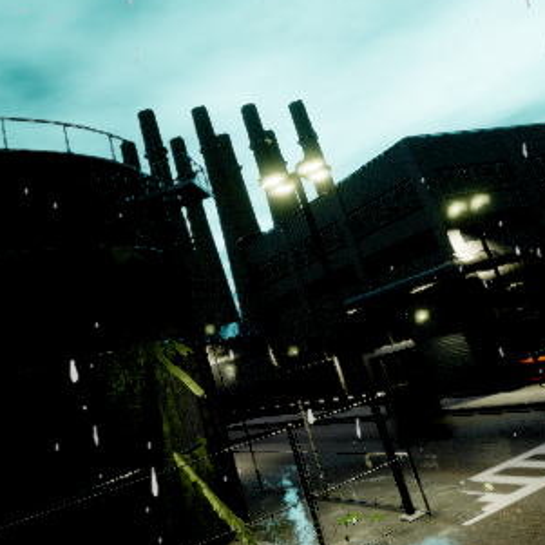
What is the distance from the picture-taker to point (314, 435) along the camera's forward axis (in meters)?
38.5

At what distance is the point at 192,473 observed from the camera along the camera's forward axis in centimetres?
1708

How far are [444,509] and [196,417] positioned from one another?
724 cm

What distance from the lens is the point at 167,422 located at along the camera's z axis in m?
17.4

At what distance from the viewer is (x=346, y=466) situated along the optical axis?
27.0 metres

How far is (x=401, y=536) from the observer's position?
16.3 metres

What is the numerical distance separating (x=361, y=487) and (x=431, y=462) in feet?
10.5

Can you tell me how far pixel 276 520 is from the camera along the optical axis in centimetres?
2077

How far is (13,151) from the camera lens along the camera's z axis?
618 inches

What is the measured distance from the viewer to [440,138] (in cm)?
3814

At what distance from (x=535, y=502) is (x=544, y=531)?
208 centimetres

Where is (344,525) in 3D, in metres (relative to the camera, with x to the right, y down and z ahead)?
(1.78, 6.79, 18.35)

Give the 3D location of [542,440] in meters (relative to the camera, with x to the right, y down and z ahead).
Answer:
(8.91, 5.34, 22.81)

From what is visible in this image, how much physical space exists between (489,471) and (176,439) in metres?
9.91

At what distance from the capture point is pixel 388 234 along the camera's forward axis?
131 feet

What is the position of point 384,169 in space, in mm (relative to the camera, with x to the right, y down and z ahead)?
(7114, -7134, 38934)
